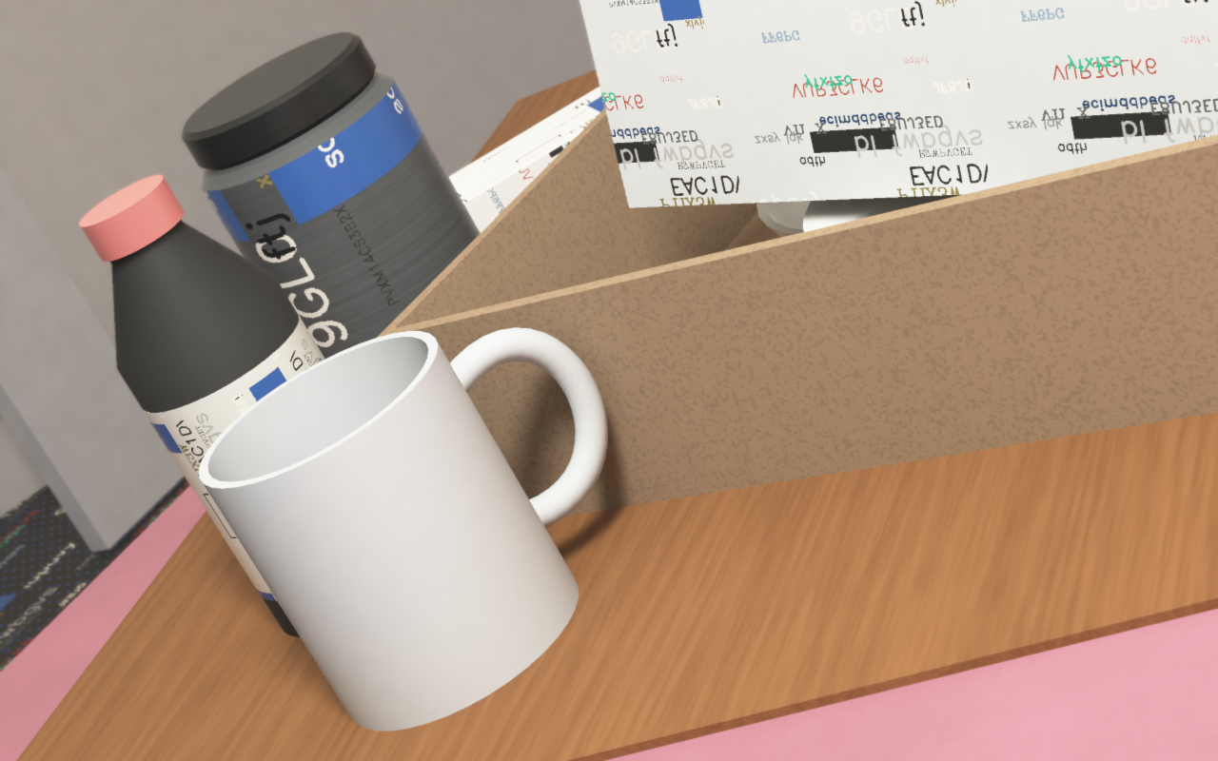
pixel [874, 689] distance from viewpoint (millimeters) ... 639
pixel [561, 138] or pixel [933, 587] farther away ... pixel [561, 138]
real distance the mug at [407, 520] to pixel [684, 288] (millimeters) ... 104
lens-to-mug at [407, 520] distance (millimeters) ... 717
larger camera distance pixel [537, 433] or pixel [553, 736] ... pixel [537, 433]
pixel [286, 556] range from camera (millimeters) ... 723
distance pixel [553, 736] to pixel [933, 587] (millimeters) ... 112
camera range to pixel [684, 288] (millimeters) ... 740
